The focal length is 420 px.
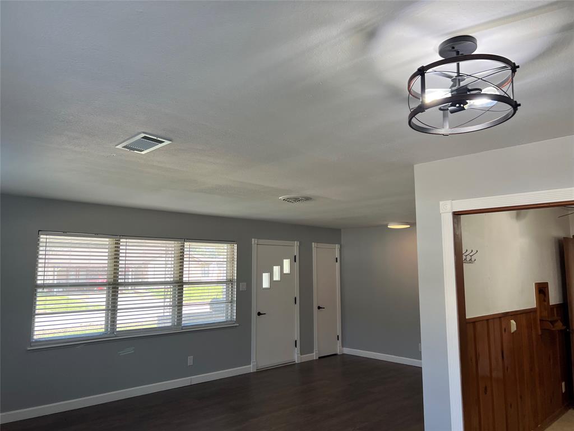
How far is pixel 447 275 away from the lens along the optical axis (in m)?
3.04

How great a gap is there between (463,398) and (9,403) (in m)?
4.38

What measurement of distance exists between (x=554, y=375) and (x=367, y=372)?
2560 millimetres

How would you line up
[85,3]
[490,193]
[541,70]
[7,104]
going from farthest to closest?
[490,193]
[7,104]
[541,70]
[85,3]

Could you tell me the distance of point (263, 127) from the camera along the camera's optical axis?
2.45 m

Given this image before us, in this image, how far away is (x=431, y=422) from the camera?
3.04 meters

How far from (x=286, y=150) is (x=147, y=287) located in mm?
3451

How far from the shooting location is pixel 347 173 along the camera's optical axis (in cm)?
353

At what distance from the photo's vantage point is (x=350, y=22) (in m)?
1.44

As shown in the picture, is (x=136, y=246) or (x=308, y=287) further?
(x=308, y=287)

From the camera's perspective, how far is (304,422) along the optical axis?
14.2 ft

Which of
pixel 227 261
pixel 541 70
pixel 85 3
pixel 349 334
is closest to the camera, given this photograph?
pixel 85 3

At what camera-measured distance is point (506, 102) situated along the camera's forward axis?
1.48 meters

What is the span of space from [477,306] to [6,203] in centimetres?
484

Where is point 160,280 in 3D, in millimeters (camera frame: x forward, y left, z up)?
(5613, 1709, -875)

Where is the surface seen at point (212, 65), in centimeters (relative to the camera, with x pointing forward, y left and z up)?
(174, 31, 62)

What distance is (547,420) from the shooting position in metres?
4.34

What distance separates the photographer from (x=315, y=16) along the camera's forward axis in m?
1.40

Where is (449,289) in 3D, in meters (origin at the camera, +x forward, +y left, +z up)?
(3.02, -1.18, -0.54)

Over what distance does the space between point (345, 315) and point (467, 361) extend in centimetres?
502

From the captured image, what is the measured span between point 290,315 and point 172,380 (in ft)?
7.50

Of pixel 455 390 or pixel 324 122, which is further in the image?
pixel 455 390

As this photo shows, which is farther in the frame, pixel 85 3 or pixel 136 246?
pixel 136 246
